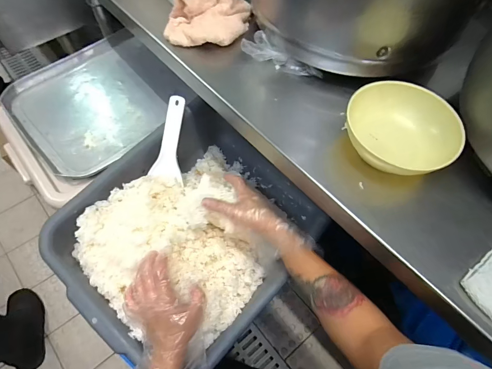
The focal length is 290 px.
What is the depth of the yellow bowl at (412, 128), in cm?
40.8
